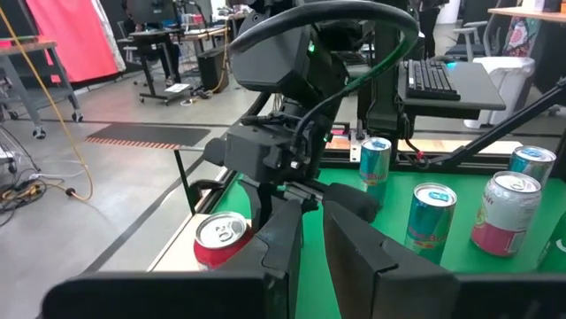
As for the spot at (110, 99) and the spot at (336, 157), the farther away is the spot at (110, 99).
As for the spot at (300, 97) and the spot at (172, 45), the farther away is the spot at (172, 45).
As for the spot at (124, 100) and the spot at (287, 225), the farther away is the spot at (124, 100).
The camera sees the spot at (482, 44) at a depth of 3.31 m.
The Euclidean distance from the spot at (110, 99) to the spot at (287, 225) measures 5.26 m.
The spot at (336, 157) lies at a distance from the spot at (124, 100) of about 4.56 m.
